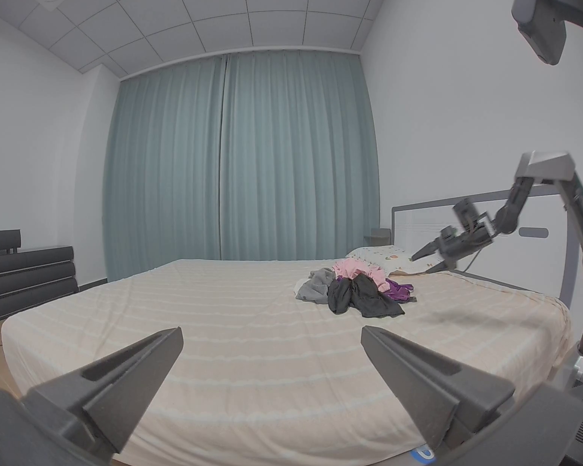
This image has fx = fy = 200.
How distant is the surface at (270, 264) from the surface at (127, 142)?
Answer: Somewhere around 233 cm.
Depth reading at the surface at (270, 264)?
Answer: Approximately 150 cm.
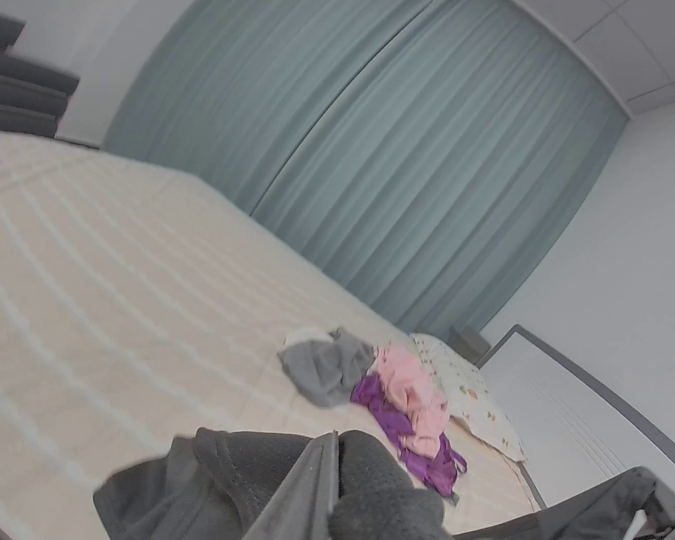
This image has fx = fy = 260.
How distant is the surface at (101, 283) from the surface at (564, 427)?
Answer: Somewhere around 135 cm.
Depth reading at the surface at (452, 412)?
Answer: Approximately 71 cm.
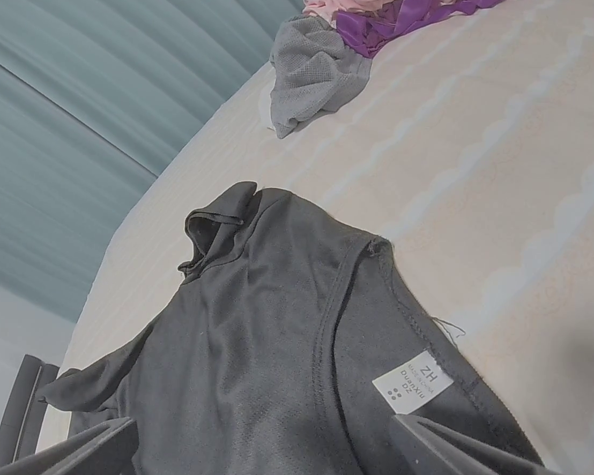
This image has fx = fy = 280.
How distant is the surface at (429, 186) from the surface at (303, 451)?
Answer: Somewhere around 18 cm.
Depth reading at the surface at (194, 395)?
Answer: Approximately 19 cm.
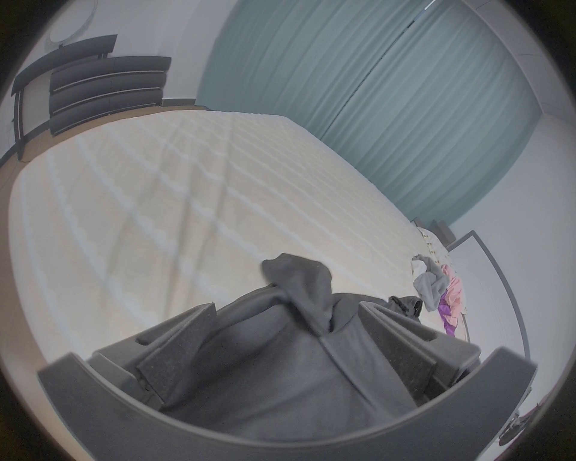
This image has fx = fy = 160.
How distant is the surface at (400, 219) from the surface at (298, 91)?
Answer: Somewhere around 137 cm.
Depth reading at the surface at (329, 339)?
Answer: Approximately 18 cm.
